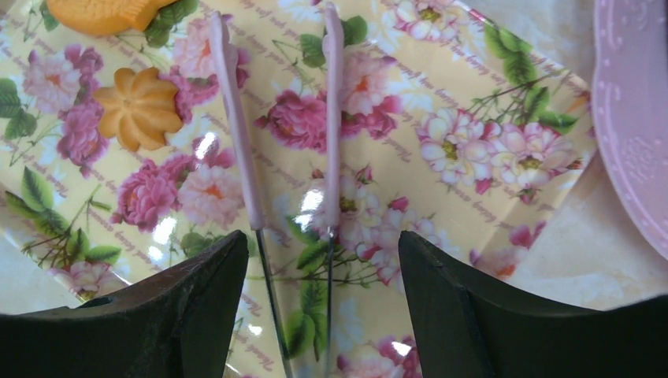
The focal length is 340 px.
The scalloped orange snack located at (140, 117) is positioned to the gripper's left.
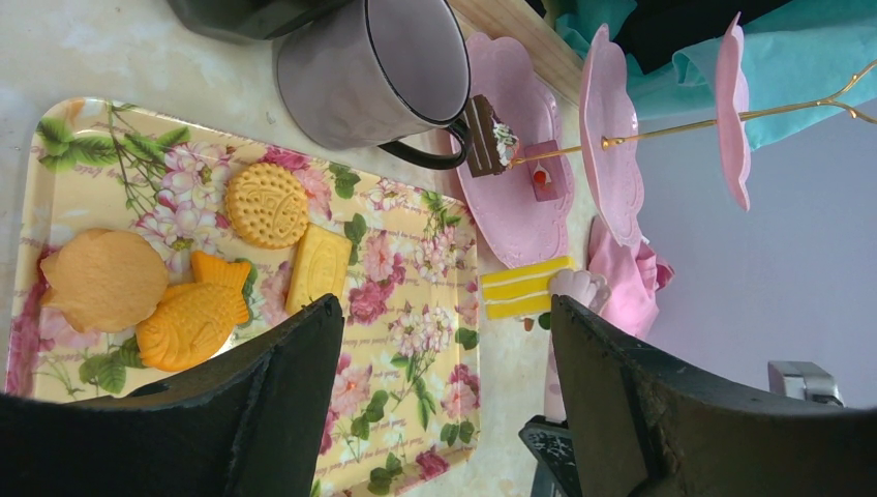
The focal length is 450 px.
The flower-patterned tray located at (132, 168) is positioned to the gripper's left.
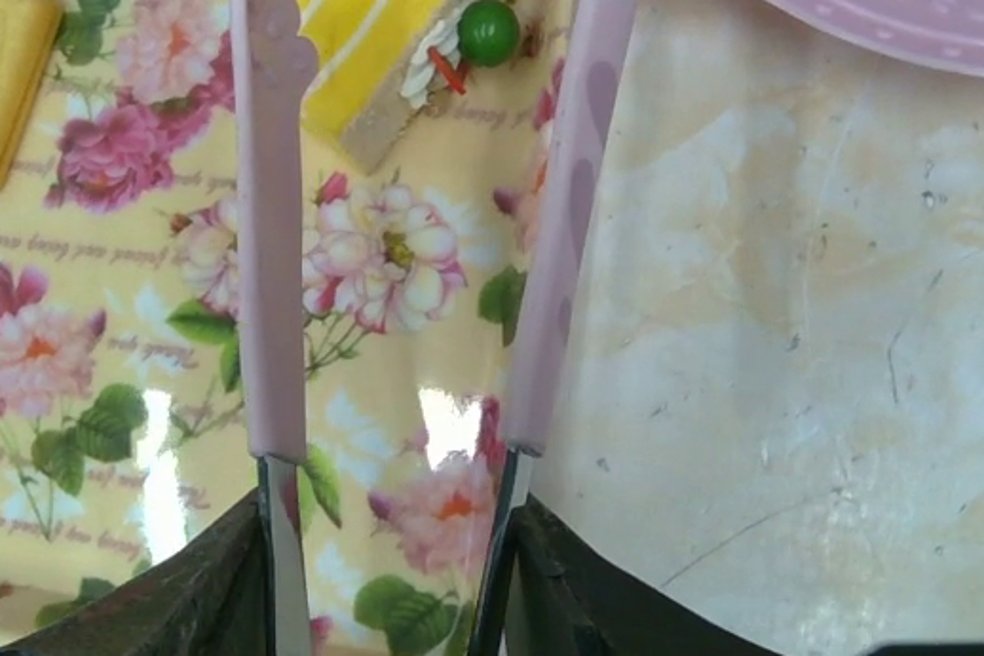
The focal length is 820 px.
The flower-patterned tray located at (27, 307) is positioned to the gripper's left.
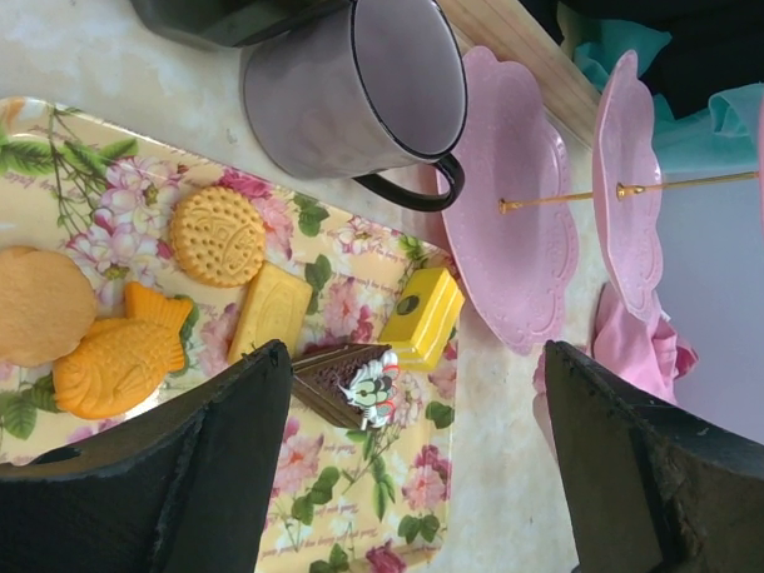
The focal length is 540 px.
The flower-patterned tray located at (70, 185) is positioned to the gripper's left.
